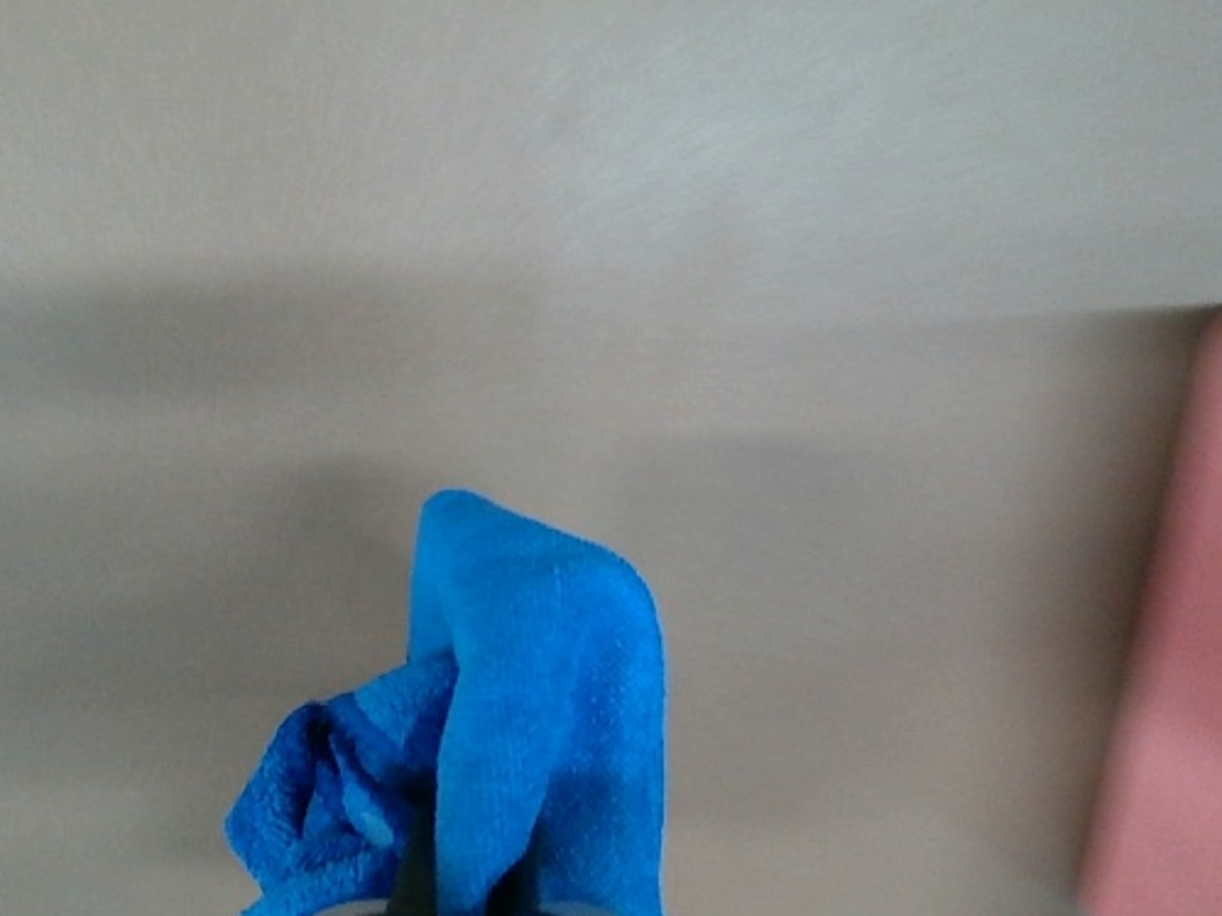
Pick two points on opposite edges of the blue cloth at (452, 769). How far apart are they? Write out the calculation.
Real span ≈ 5.9 cm
Endpoints: (338, 696), (660, 903)
Span in pixels = √((660 - 338)² + (903 - 696)²) = 383 px
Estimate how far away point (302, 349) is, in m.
0.251
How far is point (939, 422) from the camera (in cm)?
27.1
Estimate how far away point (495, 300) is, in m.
0.251
